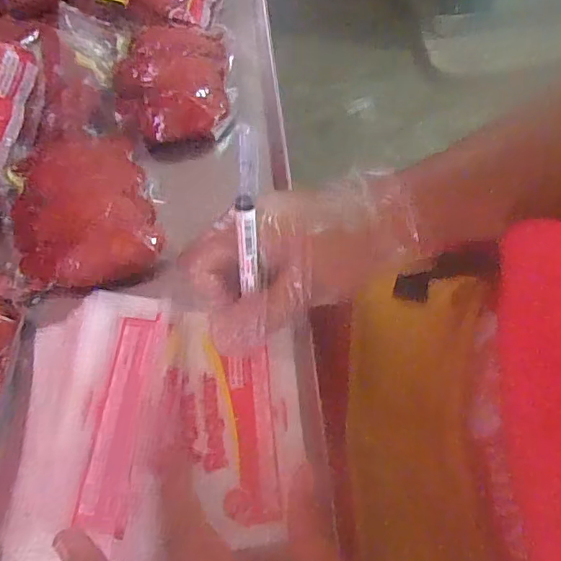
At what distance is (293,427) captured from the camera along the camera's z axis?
13.96 inches

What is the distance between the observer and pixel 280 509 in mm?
335

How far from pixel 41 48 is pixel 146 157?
0.389 ft

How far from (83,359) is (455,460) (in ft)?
0.888

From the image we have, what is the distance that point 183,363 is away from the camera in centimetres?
36.4

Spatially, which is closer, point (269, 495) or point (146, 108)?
point (269, 495)

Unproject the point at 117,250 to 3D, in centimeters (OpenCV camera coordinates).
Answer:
(-12.1, -2.3, 38.1)

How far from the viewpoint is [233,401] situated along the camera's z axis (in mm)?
366

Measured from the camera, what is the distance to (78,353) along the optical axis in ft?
1.145

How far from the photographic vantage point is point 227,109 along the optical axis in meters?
0.432

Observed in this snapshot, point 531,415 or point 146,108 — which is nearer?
point 531,415

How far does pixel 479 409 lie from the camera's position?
35.6 cm

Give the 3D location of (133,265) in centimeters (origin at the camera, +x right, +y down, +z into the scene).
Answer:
(-11.2, -1.2, 39.1)

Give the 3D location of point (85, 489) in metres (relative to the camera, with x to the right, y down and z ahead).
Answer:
(-0.117, 0.126, 0.317)

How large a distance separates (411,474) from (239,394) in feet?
0.461

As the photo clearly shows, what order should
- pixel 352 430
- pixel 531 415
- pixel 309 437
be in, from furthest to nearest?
pixel 352 430
pixel 309 437
pixel 531 415

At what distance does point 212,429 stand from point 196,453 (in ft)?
0.059

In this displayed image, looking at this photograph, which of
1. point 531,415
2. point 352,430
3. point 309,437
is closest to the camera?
point 531,415

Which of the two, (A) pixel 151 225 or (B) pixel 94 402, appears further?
(A) pixel 151 225

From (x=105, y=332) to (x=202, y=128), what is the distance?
192 millimetres

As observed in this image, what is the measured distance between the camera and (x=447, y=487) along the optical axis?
1.178ft

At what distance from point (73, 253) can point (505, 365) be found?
0.315 m

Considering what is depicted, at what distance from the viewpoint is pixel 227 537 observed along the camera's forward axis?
325 mm
